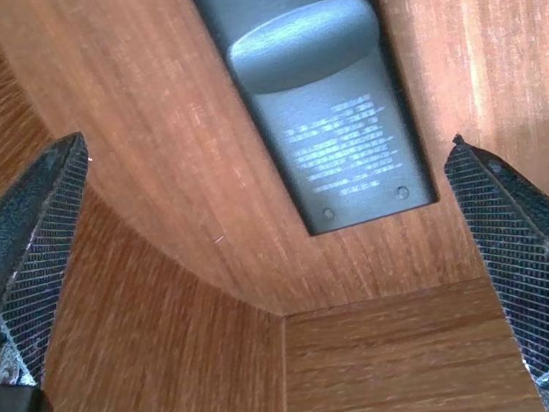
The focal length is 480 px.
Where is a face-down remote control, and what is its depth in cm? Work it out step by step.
Position in the image: (317, 79)
Endpoints: (232, 77), (374, 6)
Size in the image = sqrt((374 - 232)^2 + (77 - 6)^2) = 159 px
Physical size ≈ 4.7 cm
Depth = focal length * physical size / size in the image = 480 * 4.7 / 159 = 14.2 cm
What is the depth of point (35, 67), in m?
0.181
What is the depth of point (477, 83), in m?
0.165
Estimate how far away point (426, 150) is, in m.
0.182
